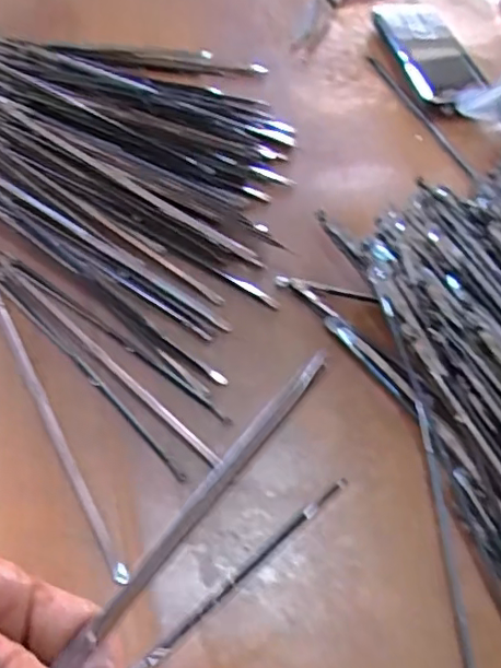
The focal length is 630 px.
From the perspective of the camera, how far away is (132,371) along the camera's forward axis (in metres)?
0.30

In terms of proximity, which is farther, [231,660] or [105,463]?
[105,463]

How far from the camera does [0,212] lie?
347mm

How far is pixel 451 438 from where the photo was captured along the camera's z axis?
11.41 inches

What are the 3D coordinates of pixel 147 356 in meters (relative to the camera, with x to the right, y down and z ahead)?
(-0.051, 0.011, 0.310)

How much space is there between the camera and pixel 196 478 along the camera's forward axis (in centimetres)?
28.0

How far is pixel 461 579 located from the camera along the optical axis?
0.27 metres

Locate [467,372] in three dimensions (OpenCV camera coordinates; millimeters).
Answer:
(98, 17, 289)

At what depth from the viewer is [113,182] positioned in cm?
36.8

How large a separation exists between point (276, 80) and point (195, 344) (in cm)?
23.8

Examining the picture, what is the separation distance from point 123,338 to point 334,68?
281 mm

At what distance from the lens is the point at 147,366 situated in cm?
30.6

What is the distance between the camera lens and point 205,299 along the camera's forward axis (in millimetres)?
335

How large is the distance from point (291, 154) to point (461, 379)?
0.634 ft

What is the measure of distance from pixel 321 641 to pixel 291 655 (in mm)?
13

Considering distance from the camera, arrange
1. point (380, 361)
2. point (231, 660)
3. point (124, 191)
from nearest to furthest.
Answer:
point (231, 660)
point (380, 361)
point (124, 191)

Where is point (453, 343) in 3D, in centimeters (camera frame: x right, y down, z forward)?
(9.3, 0.4, 29.1)

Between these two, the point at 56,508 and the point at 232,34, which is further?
the point at 232,34

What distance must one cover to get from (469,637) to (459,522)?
45 mm

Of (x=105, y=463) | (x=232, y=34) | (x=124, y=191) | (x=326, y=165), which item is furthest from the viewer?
(x=232, y=34)

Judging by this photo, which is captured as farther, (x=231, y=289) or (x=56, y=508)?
(x=231, y=289)

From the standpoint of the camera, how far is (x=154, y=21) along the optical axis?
59.3cm

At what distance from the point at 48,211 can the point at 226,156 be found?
11.3cm
